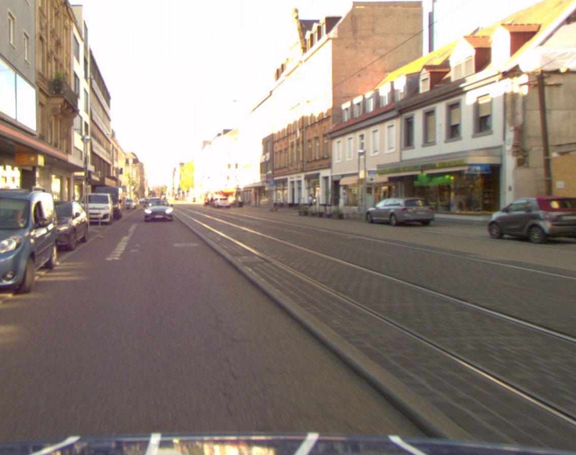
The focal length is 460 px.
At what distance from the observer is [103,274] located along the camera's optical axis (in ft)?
31.0

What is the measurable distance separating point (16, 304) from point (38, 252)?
1250 millimetres

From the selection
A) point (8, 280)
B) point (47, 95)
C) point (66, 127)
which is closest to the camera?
point (8, 280)

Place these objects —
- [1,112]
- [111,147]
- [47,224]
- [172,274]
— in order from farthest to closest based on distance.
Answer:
[111,147], [1,112], [172,274], [47,224]

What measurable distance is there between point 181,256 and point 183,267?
1996mm

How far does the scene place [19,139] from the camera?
13.9m

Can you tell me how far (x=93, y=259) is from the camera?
1187cm

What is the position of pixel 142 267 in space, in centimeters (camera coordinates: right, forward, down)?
(-364, 1052, 98)

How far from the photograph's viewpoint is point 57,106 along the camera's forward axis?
82.6ft

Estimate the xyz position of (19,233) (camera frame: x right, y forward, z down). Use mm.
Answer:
(-4667, 6963, 143)

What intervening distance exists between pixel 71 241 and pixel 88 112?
1410 inches

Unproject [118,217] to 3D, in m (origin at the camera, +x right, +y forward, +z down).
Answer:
(-12.77, 31.45, -0.68)

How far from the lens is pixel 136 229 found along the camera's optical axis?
22.1 metres

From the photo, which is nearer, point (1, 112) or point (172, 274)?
point (172, 274)

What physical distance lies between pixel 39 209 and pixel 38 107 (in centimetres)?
1788

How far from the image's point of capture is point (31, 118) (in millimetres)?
21017

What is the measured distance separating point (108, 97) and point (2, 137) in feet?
175

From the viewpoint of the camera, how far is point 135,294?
7672 millimetres

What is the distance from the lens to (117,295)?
754cm

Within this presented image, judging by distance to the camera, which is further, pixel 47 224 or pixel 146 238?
pixel 146 238

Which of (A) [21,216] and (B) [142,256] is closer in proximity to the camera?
(A) [21,216]

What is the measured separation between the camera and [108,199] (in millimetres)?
27425

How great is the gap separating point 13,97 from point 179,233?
397 inches
